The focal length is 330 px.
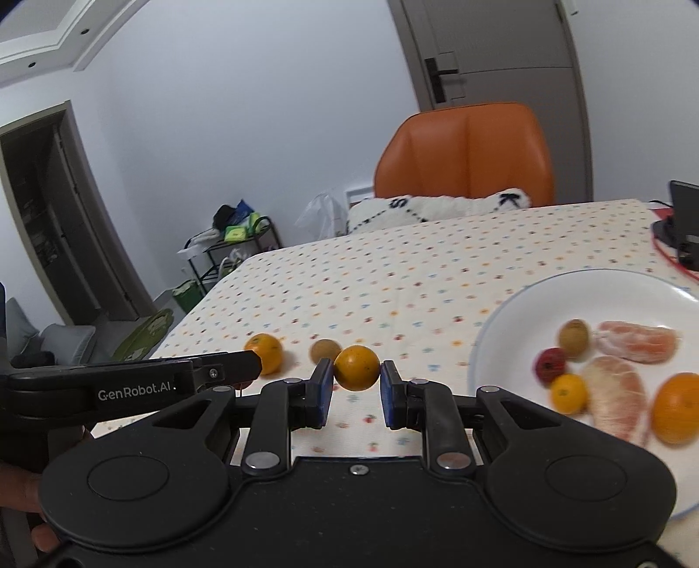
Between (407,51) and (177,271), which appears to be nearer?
(407,51)

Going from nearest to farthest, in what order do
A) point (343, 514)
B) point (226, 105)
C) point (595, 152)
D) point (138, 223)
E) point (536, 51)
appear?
point (343, 514)
point (536, 51)
point (595, 152)
point (226, 105)
point (138, 223)

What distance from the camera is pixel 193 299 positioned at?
203.7cm

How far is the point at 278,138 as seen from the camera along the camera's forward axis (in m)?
1.65

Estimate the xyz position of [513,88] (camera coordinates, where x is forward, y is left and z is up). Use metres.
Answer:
(1.243, -0.750, 0.974)

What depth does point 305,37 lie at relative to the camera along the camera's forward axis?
1.31m

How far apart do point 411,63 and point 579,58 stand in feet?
2.86

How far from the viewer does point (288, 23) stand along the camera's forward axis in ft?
4.17

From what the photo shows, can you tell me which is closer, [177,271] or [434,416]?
[434,416]

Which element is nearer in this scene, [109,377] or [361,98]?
[109,377]

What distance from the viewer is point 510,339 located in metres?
0.21

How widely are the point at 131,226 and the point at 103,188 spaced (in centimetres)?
43.2

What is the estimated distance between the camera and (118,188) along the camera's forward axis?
6.663 ft

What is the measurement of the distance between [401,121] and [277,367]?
1.53 m

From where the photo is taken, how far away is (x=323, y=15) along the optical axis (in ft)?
4.02

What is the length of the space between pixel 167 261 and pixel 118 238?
0.51 metres

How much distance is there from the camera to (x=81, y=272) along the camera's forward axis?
248.5cm

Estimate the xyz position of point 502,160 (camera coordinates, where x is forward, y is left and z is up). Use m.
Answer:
(0.652, -0.324, 0.291)

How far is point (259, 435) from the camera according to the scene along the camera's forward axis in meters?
0.07

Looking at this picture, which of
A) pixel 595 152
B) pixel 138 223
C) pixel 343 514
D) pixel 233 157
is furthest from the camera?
pixel 138 223

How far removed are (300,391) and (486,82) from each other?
167.7cm

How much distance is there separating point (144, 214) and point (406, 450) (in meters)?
2.69

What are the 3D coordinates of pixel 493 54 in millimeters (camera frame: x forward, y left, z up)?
(1173, -642, 1127)
